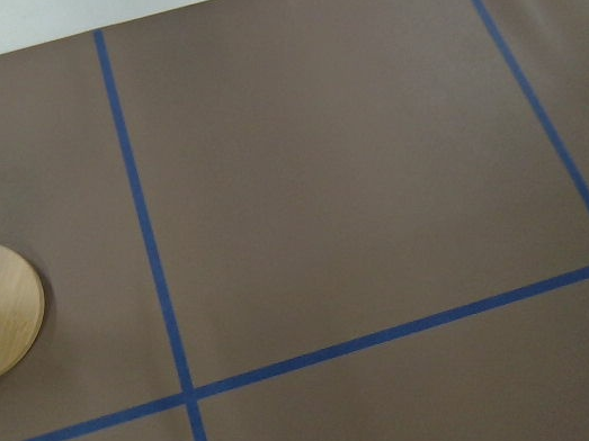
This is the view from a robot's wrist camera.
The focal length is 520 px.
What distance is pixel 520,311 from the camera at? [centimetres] Approximately 43.1 centimetres
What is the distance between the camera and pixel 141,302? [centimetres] Approximately 43.4 centimetres
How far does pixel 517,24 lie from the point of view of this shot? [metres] Approximately 0.503 metres
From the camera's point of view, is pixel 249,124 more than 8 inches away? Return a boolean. True
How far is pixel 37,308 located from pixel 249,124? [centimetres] Approximately 24.2 centimetres
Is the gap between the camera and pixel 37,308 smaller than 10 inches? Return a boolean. False
